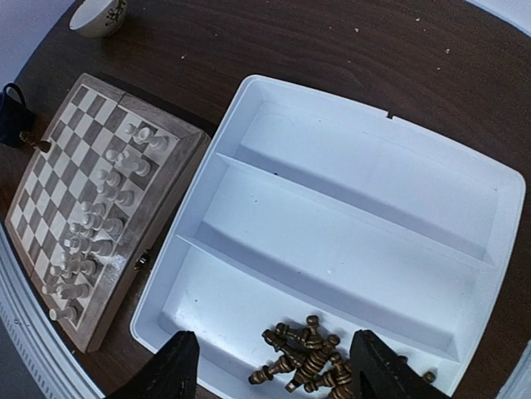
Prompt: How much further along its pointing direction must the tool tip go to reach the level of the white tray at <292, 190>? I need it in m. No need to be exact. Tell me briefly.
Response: Around 0.17m forward.

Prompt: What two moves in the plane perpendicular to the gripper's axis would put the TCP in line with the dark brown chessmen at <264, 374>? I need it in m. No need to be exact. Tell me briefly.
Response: Go 0.01m left and 0.13m down.

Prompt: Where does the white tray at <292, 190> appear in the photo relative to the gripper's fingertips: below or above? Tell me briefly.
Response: In the photo, the white tray at <292, 190> is above the gripper's fingertips.

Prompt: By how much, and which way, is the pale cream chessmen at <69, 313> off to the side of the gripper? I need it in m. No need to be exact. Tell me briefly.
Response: Roughly 0.23m left.

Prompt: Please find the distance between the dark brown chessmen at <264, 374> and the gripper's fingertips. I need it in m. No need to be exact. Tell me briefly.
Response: Roughly 0.15m.

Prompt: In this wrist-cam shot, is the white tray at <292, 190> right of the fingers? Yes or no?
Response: yes

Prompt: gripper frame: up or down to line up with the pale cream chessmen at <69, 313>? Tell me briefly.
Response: The gripper should go down.

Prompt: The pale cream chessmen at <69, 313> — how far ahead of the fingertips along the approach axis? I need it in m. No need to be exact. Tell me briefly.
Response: About 0.11m along the axis.

